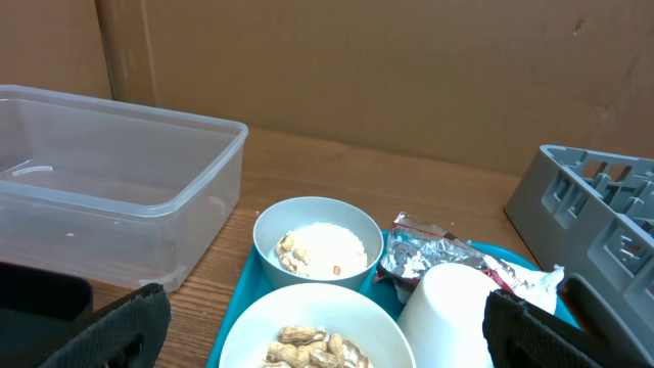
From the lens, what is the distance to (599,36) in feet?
1.562

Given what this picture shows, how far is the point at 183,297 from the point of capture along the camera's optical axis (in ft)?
0.941

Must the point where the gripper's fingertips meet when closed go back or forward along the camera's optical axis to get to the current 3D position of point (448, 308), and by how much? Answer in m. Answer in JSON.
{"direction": "forward", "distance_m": 0.105}

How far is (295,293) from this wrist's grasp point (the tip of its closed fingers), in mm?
159

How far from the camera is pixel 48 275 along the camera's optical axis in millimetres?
238

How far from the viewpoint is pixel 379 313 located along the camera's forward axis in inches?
9.26

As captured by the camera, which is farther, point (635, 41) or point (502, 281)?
point (635, 41)

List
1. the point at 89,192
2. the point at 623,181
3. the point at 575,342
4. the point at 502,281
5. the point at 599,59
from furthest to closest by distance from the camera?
the point at 599,59 → the point at 623,181 → the point at 89,192 → the point at 502,281 → the point at 575,342

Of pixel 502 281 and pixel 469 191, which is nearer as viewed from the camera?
pixel 502 281

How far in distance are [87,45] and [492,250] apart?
0.709m

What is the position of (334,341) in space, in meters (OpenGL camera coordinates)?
(0.005, -0.116, -0.244)

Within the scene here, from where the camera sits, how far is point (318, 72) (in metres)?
0.564

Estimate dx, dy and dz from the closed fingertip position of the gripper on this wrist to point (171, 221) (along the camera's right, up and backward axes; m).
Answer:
(-0.113, 0.007, -0.146)

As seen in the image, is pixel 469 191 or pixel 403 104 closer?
pixel 469 191

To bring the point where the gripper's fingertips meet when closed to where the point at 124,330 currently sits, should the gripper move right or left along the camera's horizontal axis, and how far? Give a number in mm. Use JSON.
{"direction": "left", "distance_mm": 46}

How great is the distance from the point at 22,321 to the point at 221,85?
18.03 inches

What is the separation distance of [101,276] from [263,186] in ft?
0.709

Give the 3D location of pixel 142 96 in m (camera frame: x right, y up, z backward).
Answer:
(-0.360, 0.172, -0.641)

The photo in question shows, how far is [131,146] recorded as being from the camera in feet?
1.344

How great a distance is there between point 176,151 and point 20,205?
0.174m

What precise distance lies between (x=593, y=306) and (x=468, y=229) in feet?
0.494

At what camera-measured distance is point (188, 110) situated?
64.1 centimetres

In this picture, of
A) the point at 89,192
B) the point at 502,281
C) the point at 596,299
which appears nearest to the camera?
the point at 502,281

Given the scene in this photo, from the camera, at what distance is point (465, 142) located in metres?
0.582

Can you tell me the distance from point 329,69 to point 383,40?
0.098m

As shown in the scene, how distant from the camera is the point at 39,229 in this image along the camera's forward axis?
25.6cm

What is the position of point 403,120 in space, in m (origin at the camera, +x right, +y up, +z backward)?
(0.131, 0.114, -0.581)
